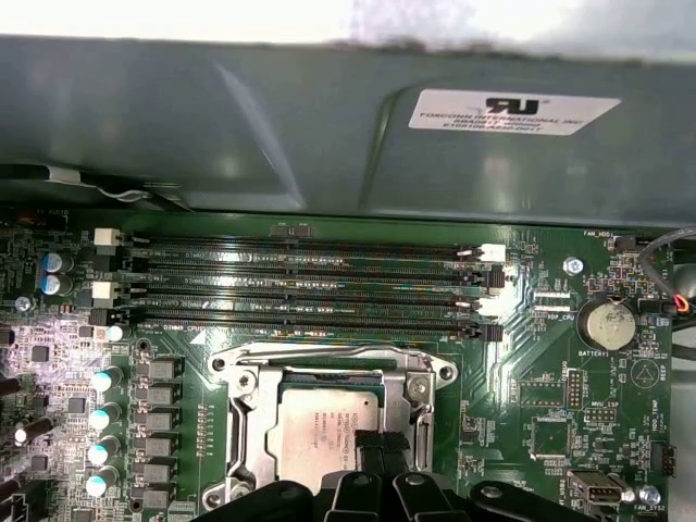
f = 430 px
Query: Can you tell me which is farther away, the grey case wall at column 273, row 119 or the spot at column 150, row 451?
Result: the spot at column 150, row 451
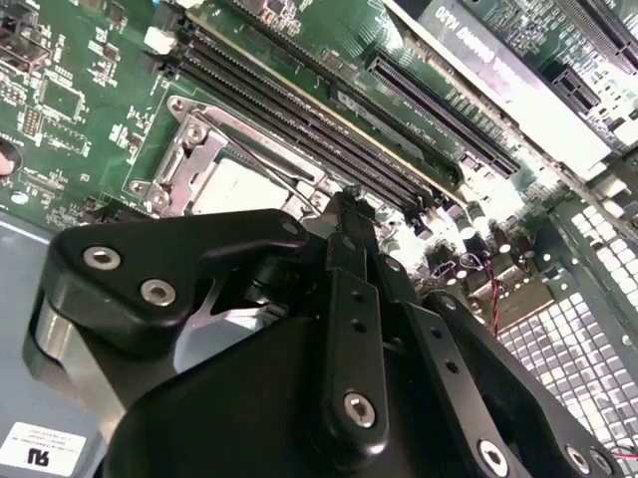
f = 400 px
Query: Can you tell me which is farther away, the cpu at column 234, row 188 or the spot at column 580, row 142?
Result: the cpu at column 234, row 188
